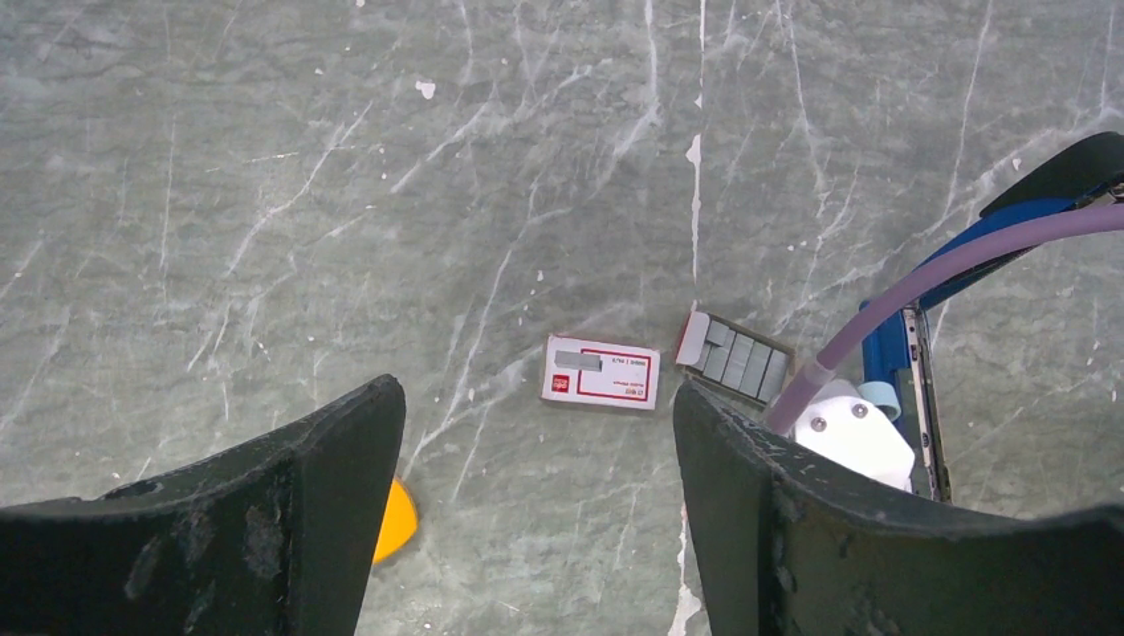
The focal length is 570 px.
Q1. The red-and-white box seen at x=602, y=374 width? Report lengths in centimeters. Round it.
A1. 4 cm

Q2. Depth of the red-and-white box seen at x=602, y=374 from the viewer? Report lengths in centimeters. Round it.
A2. 34 cm

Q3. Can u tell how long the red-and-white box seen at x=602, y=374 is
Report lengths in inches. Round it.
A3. 3 in

